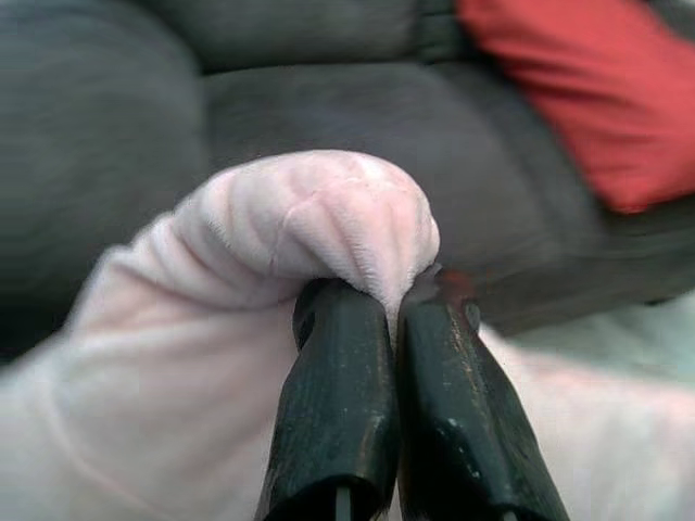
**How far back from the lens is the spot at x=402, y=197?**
approx. 91 mm

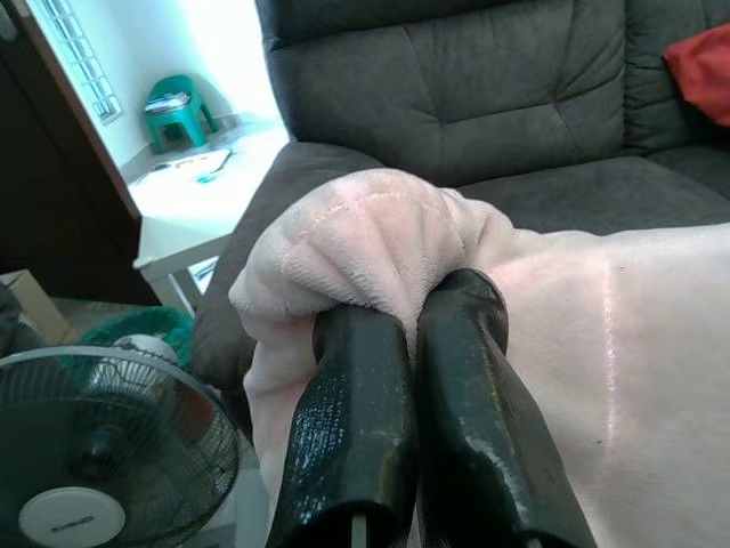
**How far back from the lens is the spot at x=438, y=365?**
approx. 67 mm

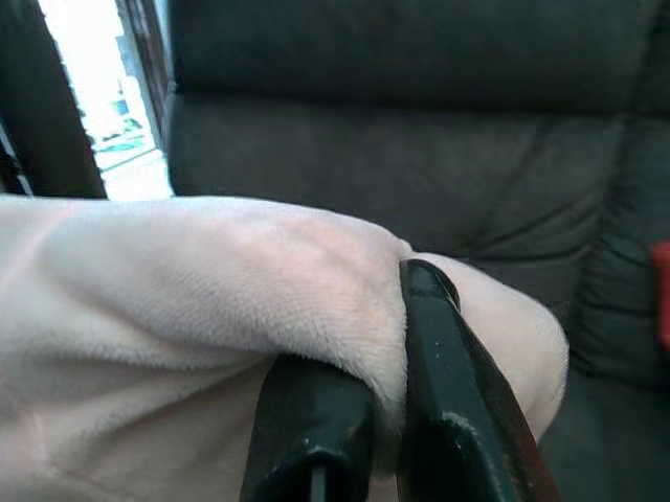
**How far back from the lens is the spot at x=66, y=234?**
approx. 90 mm

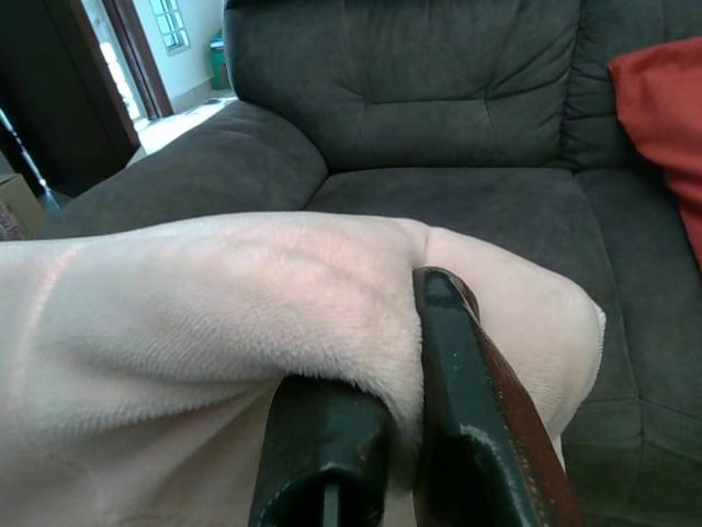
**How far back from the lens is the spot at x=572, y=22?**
approx. 777 mm

